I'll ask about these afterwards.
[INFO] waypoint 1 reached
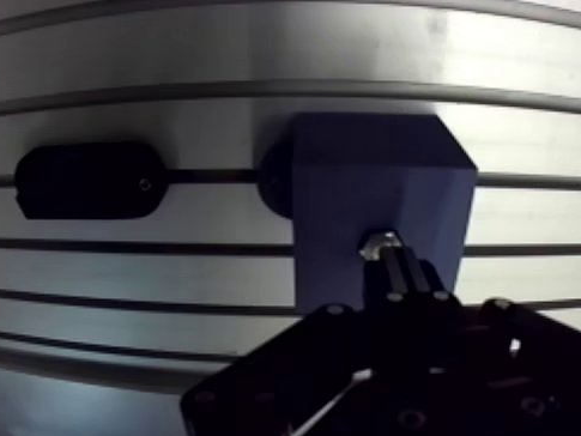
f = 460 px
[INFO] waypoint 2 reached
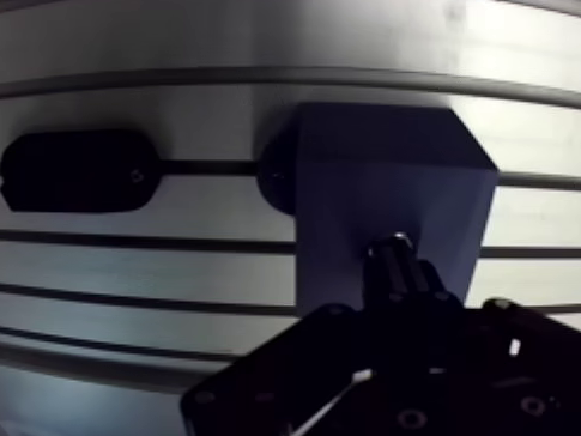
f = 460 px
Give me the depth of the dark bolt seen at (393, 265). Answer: roughly 6.2 inches
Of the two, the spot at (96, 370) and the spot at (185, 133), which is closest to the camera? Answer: the spot at (185, 133)
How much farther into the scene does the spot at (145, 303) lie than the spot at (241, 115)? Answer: roughly 3.0 inches
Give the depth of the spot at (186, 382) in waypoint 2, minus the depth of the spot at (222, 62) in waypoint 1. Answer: 4.2 inches
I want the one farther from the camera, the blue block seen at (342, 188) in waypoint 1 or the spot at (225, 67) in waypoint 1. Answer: the spot at (225, 67) in waypoint 1
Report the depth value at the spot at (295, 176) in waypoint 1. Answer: roughly 7.0 inches
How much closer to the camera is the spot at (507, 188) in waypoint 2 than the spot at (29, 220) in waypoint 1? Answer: 1.8 inches
